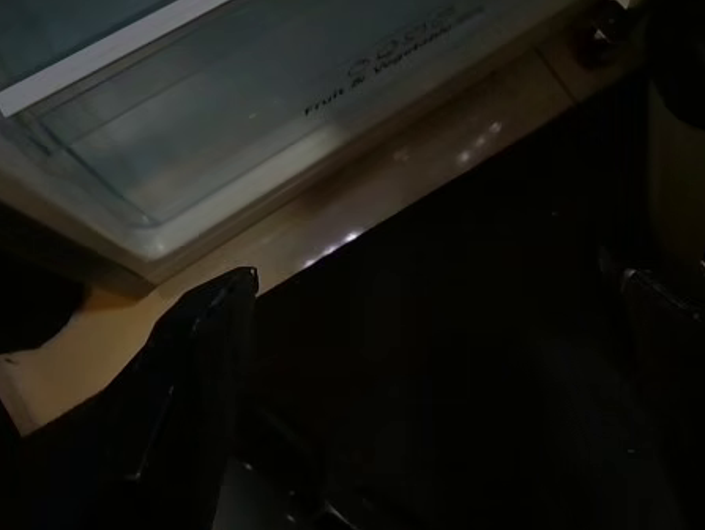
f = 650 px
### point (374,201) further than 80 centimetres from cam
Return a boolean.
False

